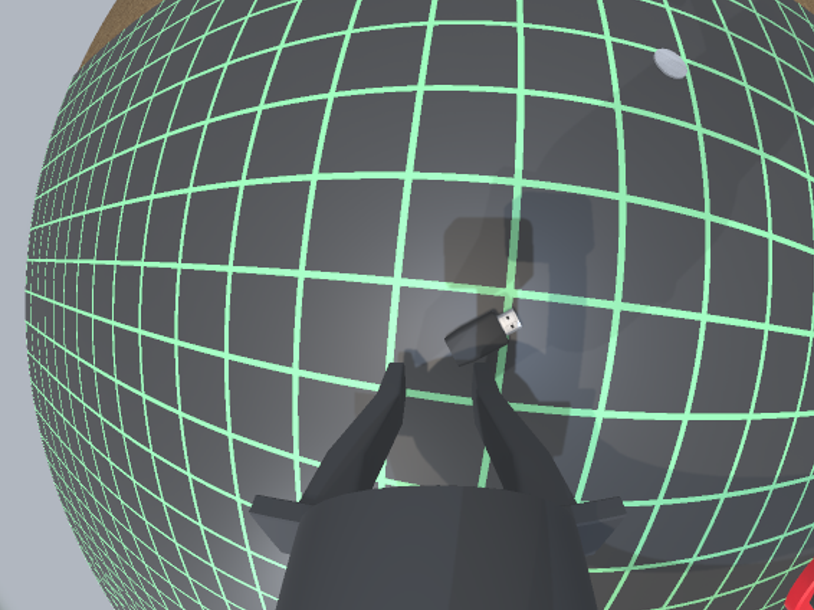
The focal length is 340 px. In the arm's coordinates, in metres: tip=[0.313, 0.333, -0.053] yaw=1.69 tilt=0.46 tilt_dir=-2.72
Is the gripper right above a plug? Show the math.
Plug: at (482, 337)
Where the gripper would land: (442, 373)
Gap right in the image ≈ 0.016 m
Gap up in the image ≈ 0.015 m
Image right, in the arm's axes = (cos(yaw), sin(yaw)) = (cos(1.69), sin(1.69)) = (-0.119, 0.993)
Image up, in the arm's axes = (-sin(yaw), cos(yaw)) = (-0.993, -0.119)
Move = gap right × image right + gap up × image up = 0.016 × (-0.119, 0.993) + 0.015 × (-0.993, -0.119) = (-0.017, 0.014) m
Goal = tip + move = (0.313, 0.333) + (-0.017, 0.014) = (0.296, 0.347) m
Distance to move = √((-0.017)² + 0.014²) = 0.022 m
Lined up (within 0.02 m)? 0.022 ≥ 0.02, so no
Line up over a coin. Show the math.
Coin: at (670, 64)
Where the gripper would land: (442, 373)
Gap right in the image ≈ 0.115 m
Gap up in the image ≈ 0.147 m
Image right, in the arm's axes = (cos(yaw), sin(yaw)) = (cos(1.69), sin(1.69)) = (-0.119, 0.993)
Image up, in the arm's axes = (-sin(yaw), cos(yaw)) = (-0.993, -0.119)
Move = gap right × image right + gap up × image up = 0.115 × (-0.119, 0.993) + 0.147 × (-0.993, -0.119) = (-0.160, 0.097) m
Goal = tip + move = (0.313, 0.333) + (-0.160, 0.097) = (0.153, 0.430) m
Distance to move = √((-0.160)² + 0.097²) = 0.187 m
Lined up before the move (within 0.02 m)? 0.187 ≥ 0.02, so no
